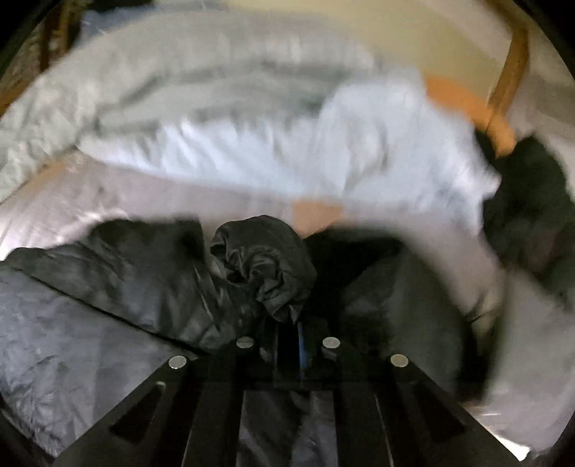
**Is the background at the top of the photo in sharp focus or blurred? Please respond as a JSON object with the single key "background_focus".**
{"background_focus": "blurred"}

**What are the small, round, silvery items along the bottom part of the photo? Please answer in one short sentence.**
They appear to be metal screws or bolts on the gripper.

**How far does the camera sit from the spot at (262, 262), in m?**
0.108

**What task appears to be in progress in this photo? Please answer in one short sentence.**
The gripper appears to be grasping or handling a piece of dark fabric.

